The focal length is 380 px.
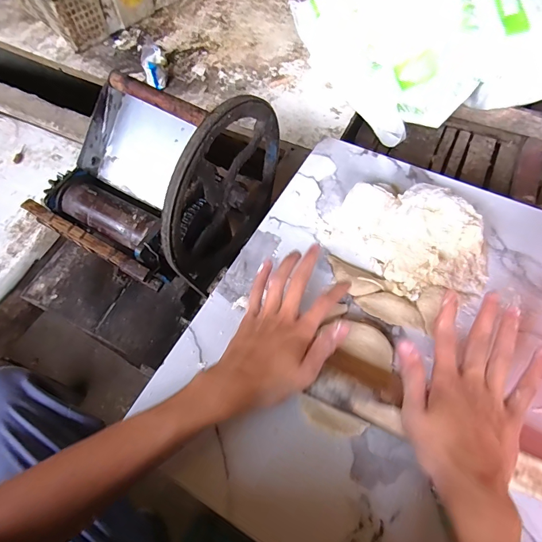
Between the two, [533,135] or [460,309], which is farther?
[533,135]

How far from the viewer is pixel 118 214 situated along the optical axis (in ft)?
1.661

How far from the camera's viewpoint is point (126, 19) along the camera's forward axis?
108.4 centimetres

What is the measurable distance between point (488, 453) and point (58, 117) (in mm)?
1123

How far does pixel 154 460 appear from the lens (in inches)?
12.19

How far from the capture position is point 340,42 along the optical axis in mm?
890

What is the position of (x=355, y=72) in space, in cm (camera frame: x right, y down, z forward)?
(20.2, -47.3, 89.6)

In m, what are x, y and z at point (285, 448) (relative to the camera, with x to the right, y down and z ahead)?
(0.015, 0.176, 0.373)

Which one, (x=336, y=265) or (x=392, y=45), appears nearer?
(x=336, y=265)

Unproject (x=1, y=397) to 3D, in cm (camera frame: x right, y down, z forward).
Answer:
(-28.6, 13.4, 39.8)

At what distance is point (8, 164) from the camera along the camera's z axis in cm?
90.2

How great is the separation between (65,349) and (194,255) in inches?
38.26

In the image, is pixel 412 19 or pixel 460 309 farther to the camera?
pixel 412 19

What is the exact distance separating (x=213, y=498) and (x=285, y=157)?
2.379 ft

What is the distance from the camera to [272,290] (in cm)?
38.2

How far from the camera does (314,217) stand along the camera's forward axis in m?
0.506

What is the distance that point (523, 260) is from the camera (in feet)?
1.512

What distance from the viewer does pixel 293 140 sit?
876mm

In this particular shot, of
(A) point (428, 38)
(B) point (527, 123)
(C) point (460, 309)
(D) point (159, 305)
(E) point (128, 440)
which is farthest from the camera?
(B) point (527, 123)

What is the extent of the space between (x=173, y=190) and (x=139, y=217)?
4.52 inches

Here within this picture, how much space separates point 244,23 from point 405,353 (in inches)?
43.99

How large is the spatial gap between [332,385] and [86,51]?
1148mm

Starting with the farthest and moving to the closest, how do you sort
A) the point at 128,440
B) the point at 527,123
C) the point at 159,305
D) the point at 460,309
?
the point at 527,123 > the point at 159,305 > the point at 460,309 > the point at 128,440
